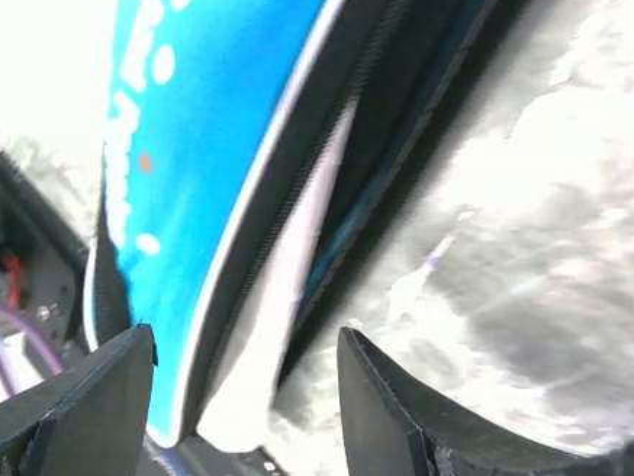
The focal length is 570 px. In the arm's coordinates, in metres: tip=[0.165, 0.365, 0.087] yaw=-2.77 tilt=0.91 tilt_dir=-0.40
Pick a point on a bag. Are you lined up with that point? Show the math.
Bag: pixel (289, 55)
Where the gripper would land if it went straight down: (391, 277)
Gap right in the image ≈ -0.002 m
Gap up in the image ≈ 0.070 m
Image right, in the arm's axes = (cos(yaw), sin(yaw)) = (cos(-2.77), sin(-2.77)) = (-0.932, -0.363)
Image up, in the arm's axes = (-sin(yaw), cos(yaw)) = (0.363, -0.932)
Move = gap right × image right + gap up × image up = -0.002 × (-0.932, -0.363) + 0.070 × (0.363, -0.932) = (0.027, -0.065) m
Target = tip + move = (0.165, 0.365) + (0.027, -0.065) = (0.192, 0.300) m
Distance to move = √(0.027² + (-0.065)²) = 0.070 m
Lined up (within 0.02 m)? 0.070 ≥ 0.02, so no
